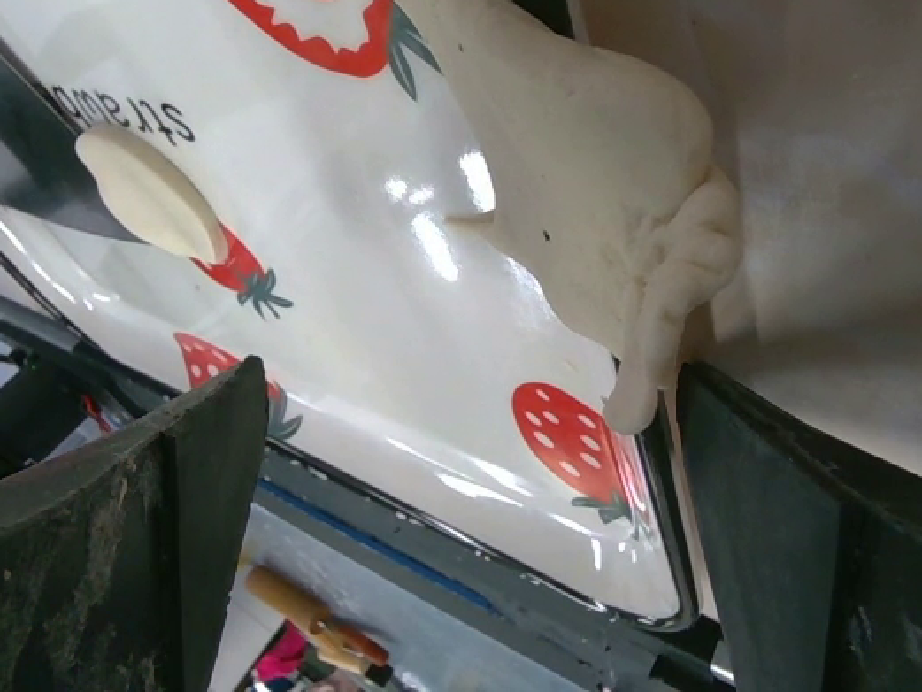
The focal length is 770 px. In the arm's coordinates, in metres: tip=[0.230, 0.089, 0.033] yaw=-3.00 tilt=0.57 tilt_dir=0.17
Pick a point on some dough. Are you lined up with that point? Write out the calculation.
Dough: pixel (591, 144)
Where the gripper would land: (524, 308)
Gap right in the picture ~ 0.019 m
Gap up in the picture ~ 0.073 m
Picture right, in the arm's axes = (cos(yaw), sin(yaw)) = (cos(-3.00), sin(-3.00)) = (-0.990, -0.141)
Picture up, in the arm's axes = (-sin(yaw), cos(yaw)) = (0.141, -0.990)
Move = gap right * picture right + gap up * picture up = 0.019 * (-0.990, -0.141) + 0.073 * (0.141, -0.990) = (-0.009, -0.075) m
New position = tip + move = (0.230, 0.089) + (-0.009, -0.075) = (0.221, 0.014) m
Distance to move = sqrt((-0.009)**2 + (-0.075)**2) = 0.076 m
Lined up (within 0.02 m)? 0.076 >= 0.02, so no
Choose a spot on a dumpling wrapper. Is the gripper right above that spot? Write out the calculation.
Dumpling wrapper: pixel (149, 192)
Where the gripper would land: (524, 308)
Gap right in the picture ~ -0.122 m
Gap up in the picture ~ -0.027 m, after correcting for the viewing angle (in raw pixels, the point is above the landing spot)
Picture right, in the arm's axes = (cos(yaw), sin(yaw)) = (cos(-3.00), sin(-3.00)) = (-0.990, -0.141)
Picture up, in the arm's axes = (-sin(yaw), cos(yaw)) = (0.141, -0.990)
Move = gap right * picture right + gap up * picture up = -0.122 * (-0.990, -0.141) + (-0.027) * (0.141, -0.990) = (0.117, 0.044) m
New position = tip + move = (0.230, 0.089) + (0.117, 0.044) = (0.347, 0.133) m
Distance to move = sqrt(0.117**2 + 0.044**2) = 0.125 m
Lined up (within 0.02 m)? 0.125 >= 0.02, so no
